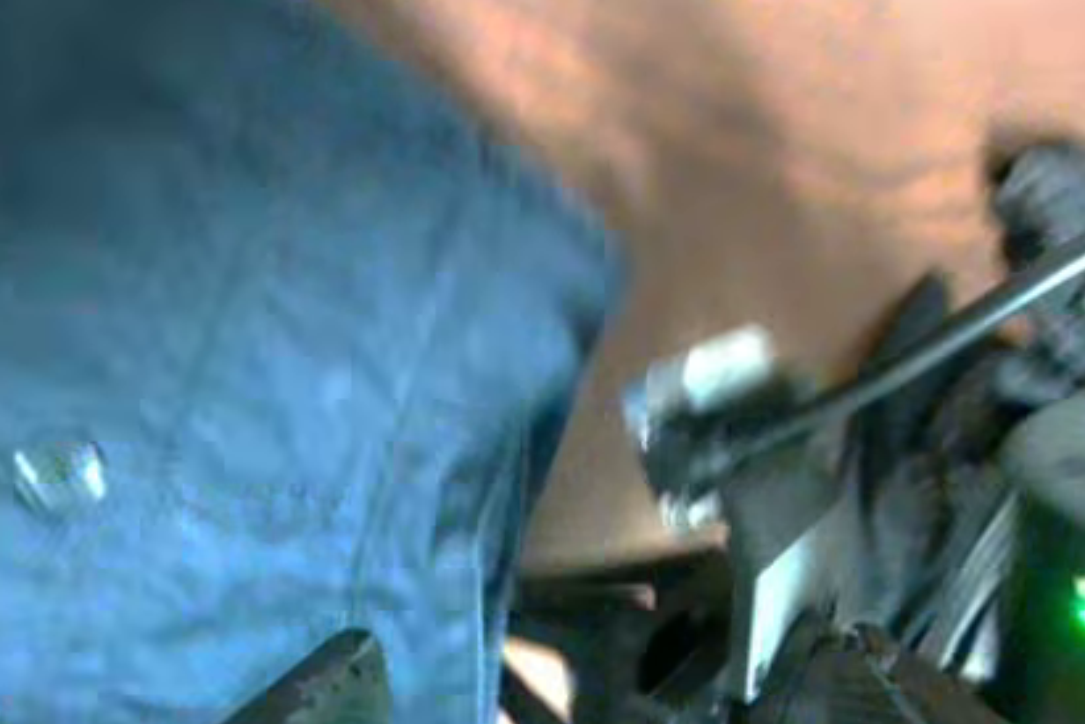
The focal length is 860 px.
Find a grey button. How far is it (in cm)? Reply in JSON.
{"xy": [56, 463], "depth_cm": 20.8}
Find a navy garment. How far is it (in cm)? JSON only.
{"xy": [157, 247], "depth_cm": 21.7}
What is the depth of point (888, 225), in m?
0.404
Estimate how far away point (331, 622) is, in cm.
25.4
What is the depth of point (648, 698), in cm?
18.5
